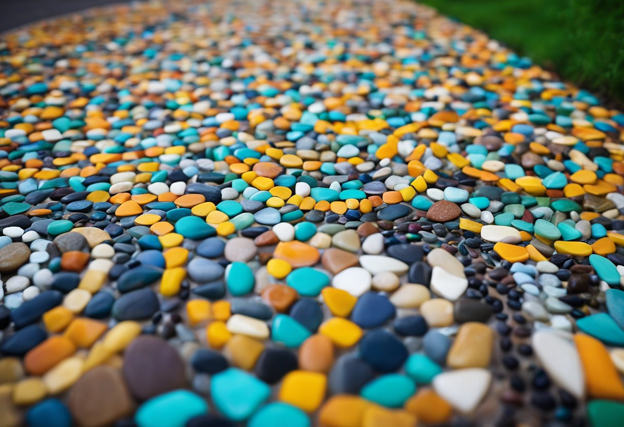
Tell me the distance from the viewpoint to the turquoise pebble seen at x=237, y=393. [inches] Roughly is fine.

Maybe 13 in.

Please report the distance between the lens and the smooth stone seen at x=560, y=361. [inches] Roughly is fine.

I'd say 14 in.

Give me the depth of point x=245, y=233. [inches] Roughly is fine.

Estimated at 18 in.

